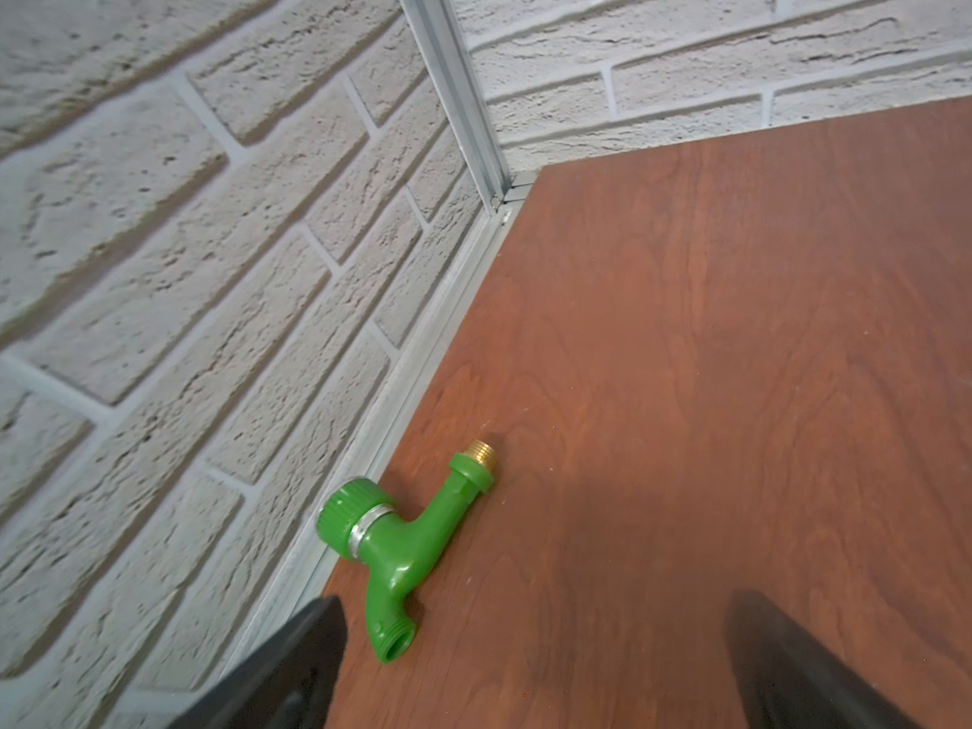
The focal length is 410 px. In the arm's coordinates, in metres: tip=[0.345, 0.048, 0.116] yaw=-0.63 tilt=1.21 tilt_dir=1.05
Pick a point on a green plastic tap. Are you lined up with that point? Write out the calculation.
Green plastic tap: at (400, 536)
Where the gripper would land if lowered straight down: (613, 672)
Error right in the picture ≈ -0.102 m
Error up in the picture ≈ 0.057 m
Picture right, in the arm's axes = (cos(yaw), sin(yaw)) = (cos(-0.63), sin(-0.63)) = (0.808, -0.589)
Picture up, in the arm's axes = (-sin(yaw), cos(yaw)) = (0.589, 0.808)
Move = error right * picture right + error up * picture up = -0.102 * (0.808, -0.589) + 0.057 * (0.589, 0.808) = (-0.049, 0.106) m
Target = tip + move = (0.345, 0.048) + (-0.049, 0.106) = (0.296, 0.154) m
Distance to move = sqrt((-0.049)^2 + 0.106^2) = 0.117 m
Lined up (within 0.02 m)? 0.117 >= 0.02, so no
